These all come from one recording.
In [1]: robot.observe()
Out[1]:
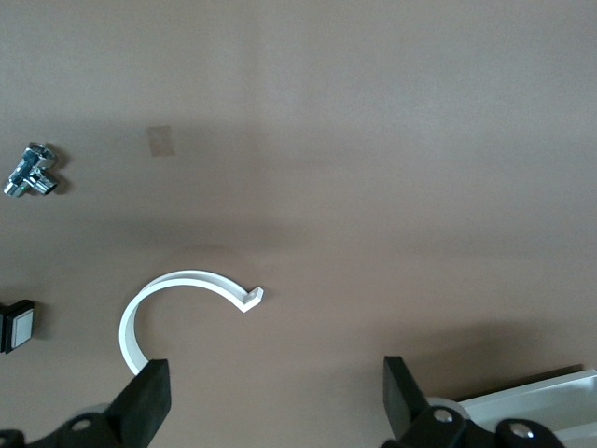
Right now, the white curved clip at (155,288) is 27.3 centimeters from the gripper tips.
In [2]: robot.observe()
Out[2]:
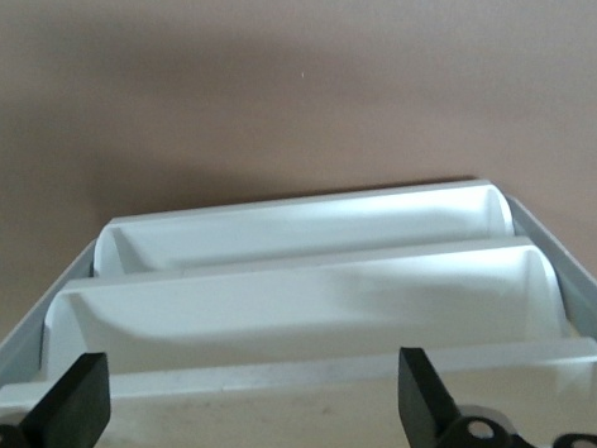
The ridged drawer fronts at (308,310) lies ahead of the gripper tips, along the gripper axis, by 9.0 centimeters.
